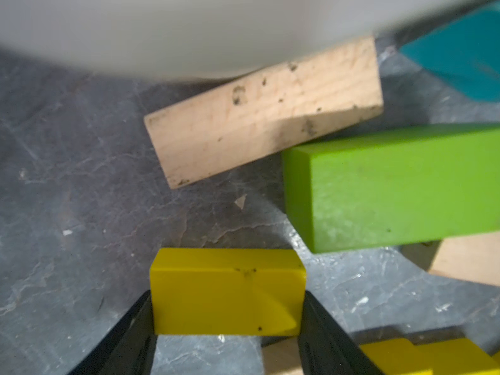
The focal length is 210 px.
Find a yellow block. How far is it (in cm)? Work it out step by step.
Location: (233, 290)
Endpoints: (151, 291), (304, 292)
Size in the image = √((304 − 151)² + (292 − 291)²) = 153 px
True size ≈ 6.1 cm
Depth = focal length × true size / size in the image = 210 × 6.1 / 153 = 8.4 cm
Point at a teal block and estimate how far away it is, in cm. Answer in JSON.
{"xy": [473, 51], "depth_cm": 6.1}
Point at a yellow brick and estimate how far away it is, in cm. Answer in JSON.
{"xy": [396, 356], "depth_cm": 9.7}
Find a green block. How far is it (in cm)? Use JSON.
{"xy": [406, 185], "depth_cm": 5.8}
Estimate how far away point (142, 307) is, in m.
0.08
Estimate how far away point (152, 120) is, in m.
0.07
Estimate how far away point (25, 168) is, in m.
0.08
